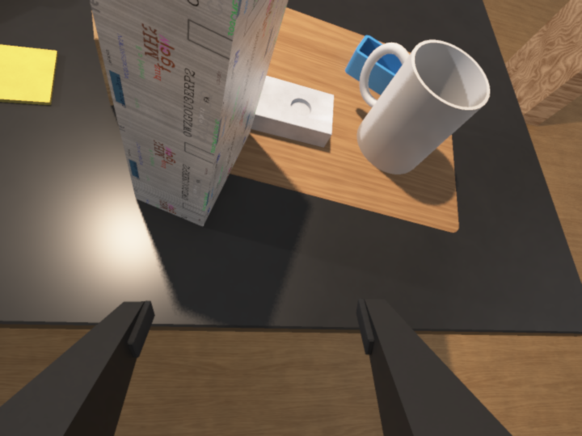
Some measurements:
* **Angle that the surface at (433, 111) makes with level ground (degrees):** 90
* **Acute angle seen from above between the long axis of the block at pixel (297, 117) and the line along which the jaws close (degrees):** 6
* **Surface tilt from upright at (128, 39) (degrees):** 0
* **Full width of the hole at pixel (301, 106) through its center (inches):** 0.9
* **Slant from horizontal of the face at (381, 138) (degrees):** 90
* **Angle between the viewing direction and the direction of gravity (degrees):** 29
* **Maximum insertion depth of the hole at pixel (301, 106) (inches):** 0.2
